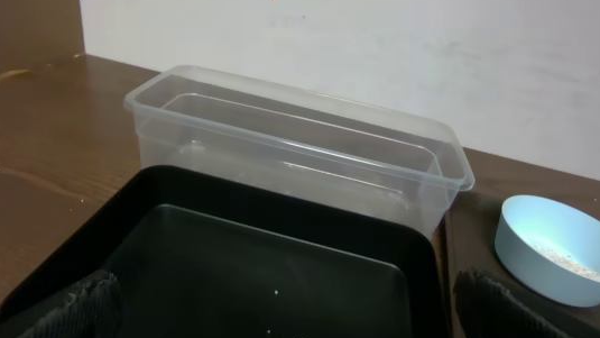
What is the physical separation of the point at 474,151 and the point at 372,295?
1.299 ft

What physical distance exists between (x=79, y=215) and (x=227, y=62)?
1.240 ft

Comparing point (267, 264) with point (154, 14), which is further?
point (154, 14)

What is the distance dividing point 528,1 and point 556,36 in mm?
64

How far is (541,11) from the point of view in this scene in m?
0.50

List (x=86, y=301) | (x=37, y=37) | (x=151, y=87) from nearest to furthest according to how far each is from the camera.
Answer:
(x=86, y=301), (x=151, y=87), (x=37, y=37)

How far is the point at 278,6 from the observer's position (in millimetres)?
565

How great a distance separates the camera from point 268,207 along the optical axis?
345mm

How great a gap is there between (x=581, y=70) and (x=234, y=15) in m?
0.52

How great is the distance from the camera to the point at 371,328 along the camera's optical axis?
0.29 m

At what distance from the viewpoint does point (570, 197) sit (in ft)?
1.73

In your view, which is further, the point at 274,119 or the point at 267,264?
the point at 274,119

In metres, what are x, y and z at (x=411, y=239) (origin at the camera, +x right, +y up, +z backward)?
(0.099, -0.063, -0.331)

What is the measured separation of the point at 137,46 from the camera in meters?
0.66

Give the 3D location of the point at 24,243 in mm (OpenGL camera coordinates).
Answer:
(-237, -64, -303)

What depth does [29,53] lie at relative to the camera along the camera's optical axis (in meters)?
0.59

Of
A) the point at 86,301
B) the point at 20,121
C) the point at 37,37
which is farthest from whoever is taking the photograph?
the point at 37,37

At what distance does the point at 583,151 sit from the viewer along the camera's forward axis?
57.9 centimetres

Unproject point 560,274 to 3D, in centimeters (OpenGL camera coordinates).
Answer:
(22.3, -9.0, -32.0)

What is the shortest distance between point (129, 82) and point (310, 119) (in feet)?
1.22

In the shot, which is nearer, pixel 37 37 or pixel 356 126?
pixel 356 126

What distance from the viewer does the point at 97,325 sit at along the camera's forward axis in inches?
3.26

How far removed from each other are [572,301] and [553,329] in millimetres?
346
